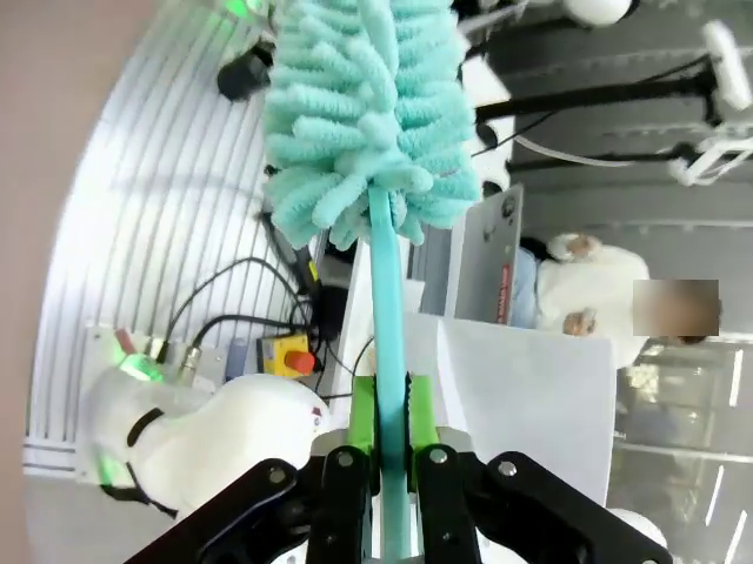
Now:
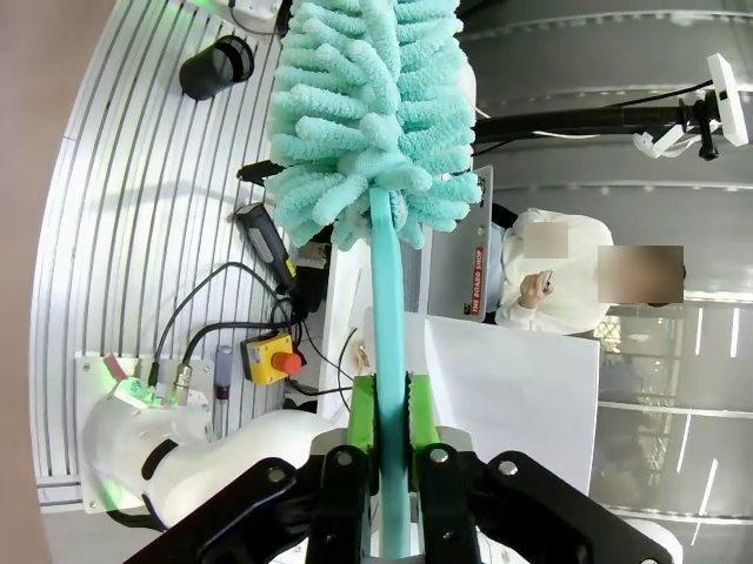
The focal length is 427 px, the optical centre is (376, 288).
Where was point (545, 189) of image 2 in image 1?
[586, 228]
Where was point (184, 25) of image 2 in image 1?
[225, 32]
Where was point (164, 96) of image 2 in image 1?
[201, 93]
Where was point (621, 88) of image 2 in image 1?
[663, 127]
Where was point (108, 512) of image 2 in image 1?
[101, 485]
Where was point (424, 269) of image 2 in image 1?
[451, 288]
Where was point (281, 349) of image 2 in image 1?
[296, 348]
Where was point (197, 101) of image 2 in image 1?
[232, 101]
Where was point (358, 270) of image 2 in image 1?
hidden
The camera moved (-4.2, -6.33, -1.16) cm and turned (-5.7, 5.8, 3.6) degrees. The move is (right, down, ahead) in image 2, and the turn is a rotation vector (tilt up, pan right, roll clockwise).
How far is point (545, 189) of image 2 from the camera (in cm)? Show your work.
Match in image 1: (586, 228)
Lens distortion: too large to triangulate
Depth by eye ~ 239.0 cm
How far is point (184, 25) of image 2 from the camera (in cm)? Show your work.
Match in image 1: (225, 32)
Lens distortion: too large to triangulate
Depth by eye ~ 57.5 cm
